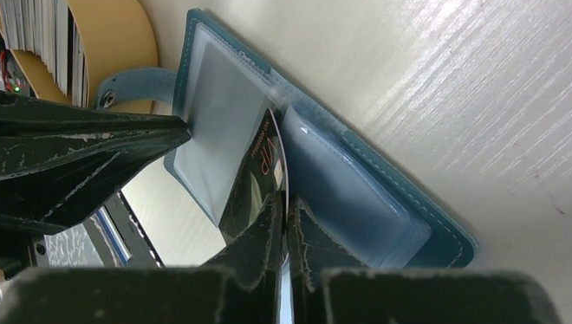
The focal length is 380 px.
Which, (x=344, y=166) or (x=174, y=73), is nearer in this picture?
(x=344, y=166)

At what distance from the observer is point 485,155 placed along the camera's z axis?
0.347ft

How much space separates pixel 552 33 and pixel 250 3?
0.361 feet

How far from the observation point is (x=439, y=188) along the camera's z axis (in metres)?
0.118

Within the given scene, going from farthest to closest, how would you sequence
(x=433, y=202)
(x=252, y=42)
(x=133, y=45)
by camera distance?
(x=133, y=45), (x=252, y=42), (x=433, y=202)

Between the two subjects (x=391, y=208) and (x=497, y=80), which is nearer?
(x=497, y=80)

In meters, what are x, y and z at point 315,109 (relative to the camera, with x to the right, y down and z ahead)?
(0.011, -0.020, 0.140)

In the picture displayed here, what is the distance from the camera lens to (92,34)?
7.17 inches

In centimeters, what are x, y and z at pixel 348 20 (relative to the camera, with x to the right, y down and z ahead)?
(2.1, -4.8, 12.6)

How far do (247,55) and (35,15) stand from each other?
0.189m

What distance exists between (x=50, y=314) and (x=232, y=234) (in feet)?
0.524

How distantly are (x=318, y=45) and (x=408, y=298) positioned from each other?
11.8 cm

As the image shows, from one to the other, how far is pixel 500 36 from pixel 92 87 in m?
0.178

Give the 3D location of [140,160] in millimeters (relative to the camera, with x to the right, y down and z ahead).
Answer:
(-75, -1, 195)

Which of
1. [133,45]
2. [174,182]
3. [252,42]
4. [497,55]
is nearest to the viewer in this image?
[497,55]

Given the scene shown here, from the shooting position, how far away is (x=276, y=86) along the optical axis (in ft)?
0.493

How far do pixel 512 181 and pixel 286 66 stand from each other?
0.295ft

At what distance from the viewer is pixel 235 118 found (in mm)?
167

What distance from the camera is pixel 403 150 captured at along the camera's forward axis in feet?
0.404

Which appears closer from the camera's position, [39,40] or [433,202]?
[433,202]

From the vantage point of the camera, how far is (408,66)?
11.5 centimetres

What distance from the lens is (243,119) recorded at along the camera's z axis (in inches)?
6.41

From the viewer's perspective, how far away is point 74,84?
24.6 centimetres
